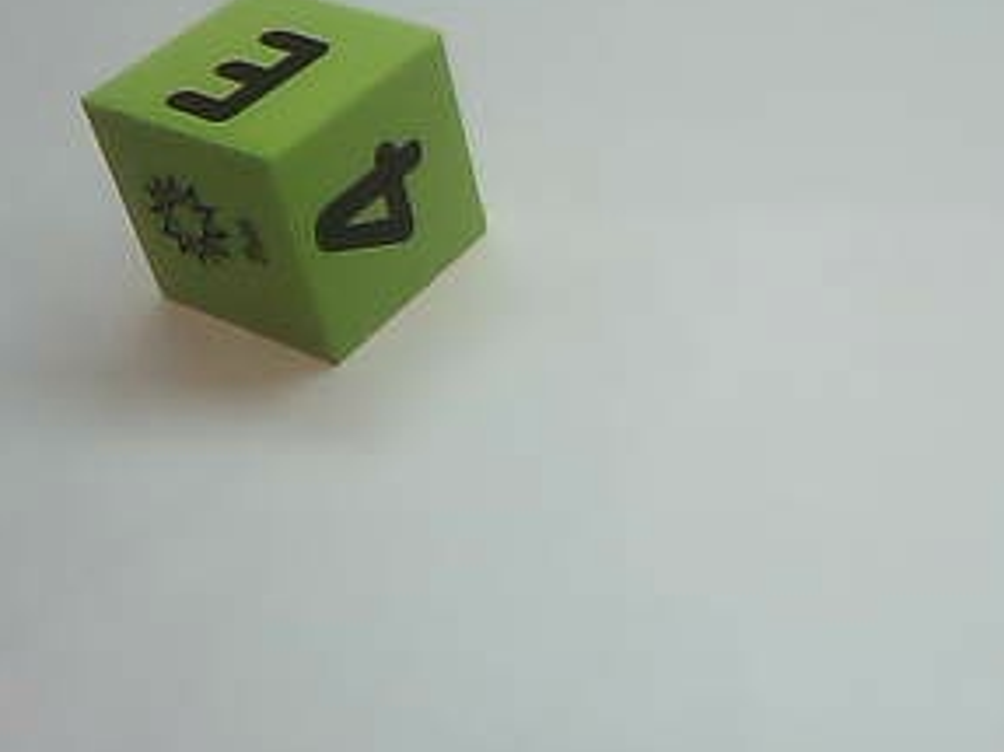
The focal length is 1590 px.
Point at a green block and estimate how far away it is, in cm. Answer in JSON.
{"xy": [285, 152], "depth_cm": 29.0}
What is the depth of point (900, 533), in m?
0.270
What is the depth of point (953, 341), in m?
0.307
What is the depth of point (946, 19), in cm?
40.3
